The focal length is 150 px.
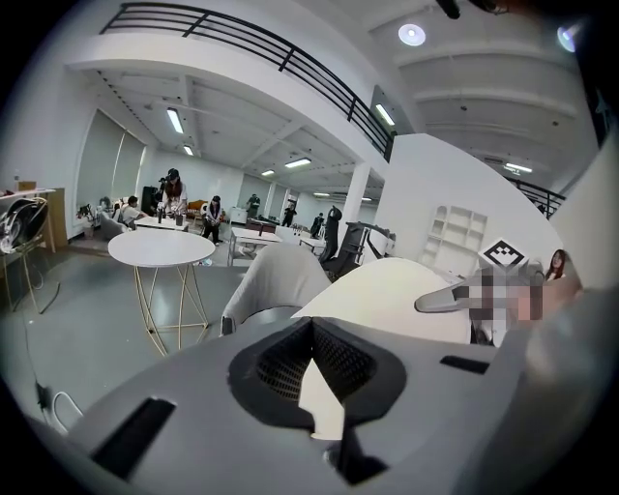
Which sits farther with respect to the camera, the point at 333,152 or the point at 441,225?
the point at 333,152

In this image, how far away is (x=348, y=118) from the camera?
2236 millimetres

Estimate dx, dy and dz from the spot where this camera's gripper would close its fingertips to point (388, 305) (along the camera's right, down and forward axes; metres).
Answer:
(0.125, 0.045, 0.110)

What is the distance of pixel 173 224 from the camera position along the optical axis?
132.3 cm

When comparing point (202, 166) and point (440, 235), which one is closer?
point (440, 235)

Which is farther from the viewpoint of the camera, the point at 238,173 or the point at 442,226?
the point at 238,173

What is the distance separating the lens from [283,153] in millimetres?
3699

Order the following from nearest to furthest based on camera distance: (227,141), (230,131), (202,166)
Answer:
(230,131), (227,141), (202,166)

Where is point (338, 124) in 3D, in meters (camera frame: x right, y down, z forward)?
(0.487, -2.042, 1.984)

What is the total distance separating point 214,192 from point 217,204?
8.377ft

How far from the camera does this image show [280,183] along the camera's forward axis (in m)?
5.334

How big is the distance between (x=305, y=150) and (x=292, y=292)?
3822 mm

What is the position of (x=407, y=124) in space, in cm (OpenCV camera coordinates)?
(329.0, -412.9, 348.1)

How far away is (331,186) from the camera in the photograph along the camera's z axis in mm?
5301

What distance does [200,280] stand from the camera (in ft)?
4.421

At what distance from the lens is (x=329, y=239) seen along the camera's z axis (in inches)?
69.77

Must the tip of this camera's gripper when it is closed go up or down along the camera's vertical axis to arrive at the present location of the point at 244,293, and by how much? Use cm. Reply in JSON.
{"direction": "down", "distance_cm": 9.0}

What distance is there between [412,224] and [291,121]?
10.264 feet

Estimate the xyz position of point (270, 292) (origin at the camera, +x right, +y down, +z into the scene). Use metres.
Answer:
(-0.153, 0.178, 0.544)

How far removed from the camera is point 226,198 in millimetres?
5167

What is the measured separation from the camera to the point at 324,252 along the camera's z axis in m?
1.819

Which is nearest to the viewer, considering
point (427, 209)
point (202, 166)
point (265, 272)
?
point (265, 272)

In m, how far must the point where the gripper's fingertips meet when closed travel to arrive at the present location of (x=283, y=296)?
0.512

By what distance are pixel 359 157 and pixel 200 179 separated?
5.512 meters

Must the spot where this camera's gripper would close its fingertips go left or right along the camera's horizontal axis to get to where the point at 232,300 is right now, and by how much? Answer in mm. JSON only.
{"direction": "left", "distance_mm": 225}

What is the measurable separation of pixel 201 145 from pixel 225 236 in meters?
3.379

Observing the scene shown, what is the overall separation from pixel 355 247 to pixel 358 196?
3.987ft
